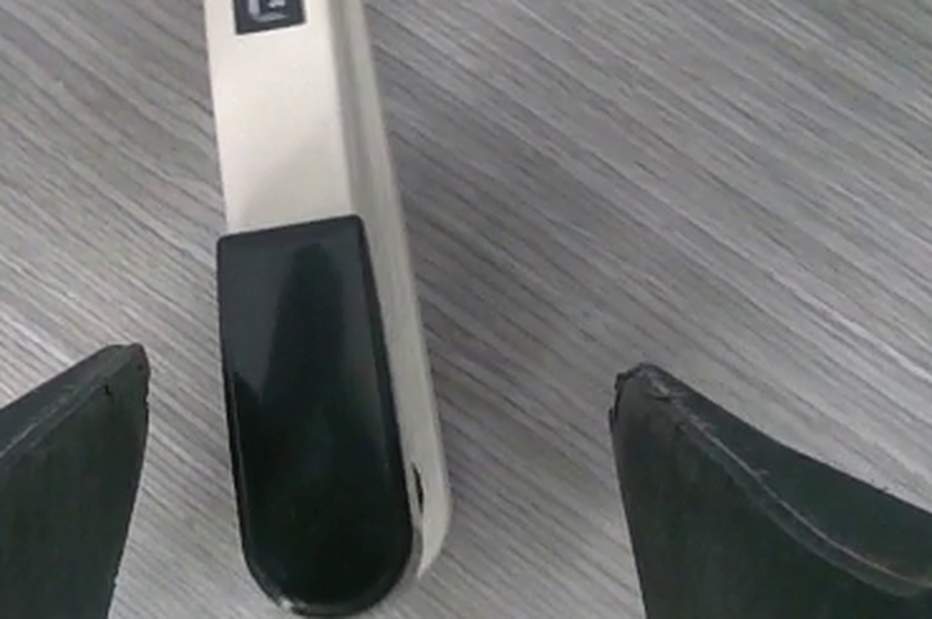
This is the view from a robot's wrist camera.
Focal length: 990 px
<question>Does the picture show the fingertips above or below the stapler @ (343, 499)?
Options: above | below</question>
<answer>above</answer>
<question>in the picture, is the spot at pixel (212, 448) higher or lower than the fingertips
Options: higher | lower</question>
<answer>lower</answer>
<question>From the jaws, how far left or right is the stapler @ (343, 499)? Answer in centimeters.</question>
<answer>Left 0.5 centimetres.</answer>
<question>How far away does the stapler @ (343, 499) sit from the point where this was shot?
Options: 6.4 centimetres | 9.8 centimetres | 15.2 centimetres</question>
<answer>15.2 centimetres</answer>
